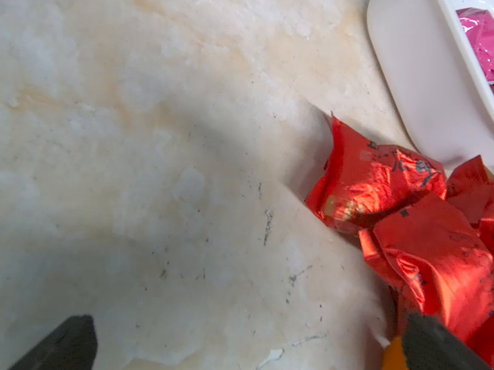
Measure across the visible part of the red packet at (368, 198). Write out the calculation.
Physical size ≈ 4.9 cm
Opposite edges: (354, 232), (392, 145)
Apparent size = √((392 − 354)² + (232 − 145)²) = 95 px
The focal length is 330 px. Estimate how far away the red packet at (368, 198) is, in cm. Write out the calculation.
Distance = focal length × physical size / apparent size = 330 × 4.9 / 95 = 17.0 cm
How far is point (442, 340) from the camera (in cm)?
8.1
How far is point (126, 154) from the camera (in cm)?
15.0
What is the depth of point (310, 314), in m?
0.167
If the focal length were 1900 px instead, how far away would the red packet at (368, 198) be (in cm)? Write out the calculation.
Distance = focal length × physical size / apparent size = 1900 × 4.9 / 95 = 98.0 cm
